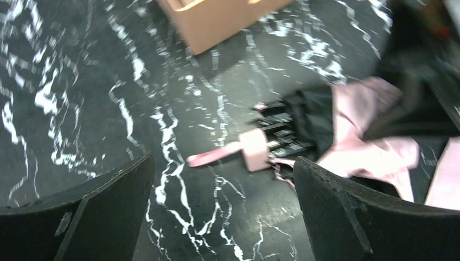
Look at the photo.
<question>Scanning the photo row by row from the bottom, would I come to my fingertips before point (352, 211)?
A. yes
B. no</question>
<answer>B</answer>
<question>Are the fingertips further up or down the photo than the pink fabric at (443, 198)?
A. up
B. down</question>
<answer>A</answer>
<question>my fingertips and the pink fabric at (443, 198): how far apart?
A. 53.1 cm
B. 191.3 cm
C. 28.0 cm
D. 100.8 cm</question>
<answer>C</answer>
